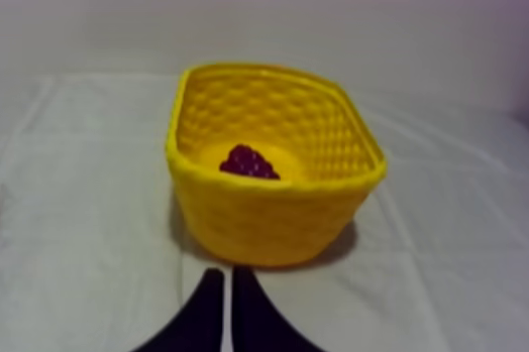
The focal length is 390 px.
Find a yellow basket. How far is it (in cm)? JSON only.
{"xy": [263, 221], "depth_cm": 29.4}
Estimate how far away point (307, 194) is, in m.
0.27
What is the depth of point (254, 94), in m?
0.45
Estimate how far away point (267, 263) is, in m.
0.34
